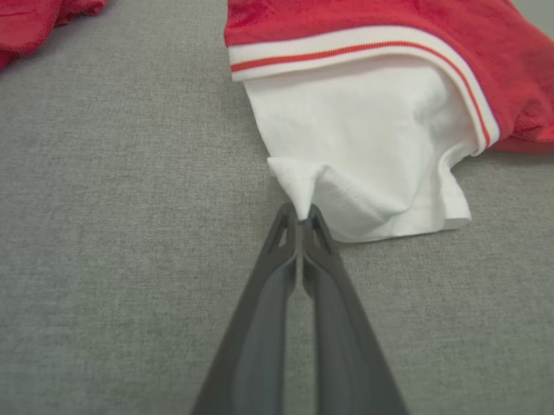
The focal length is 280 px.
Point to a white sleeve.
x=365, y=150

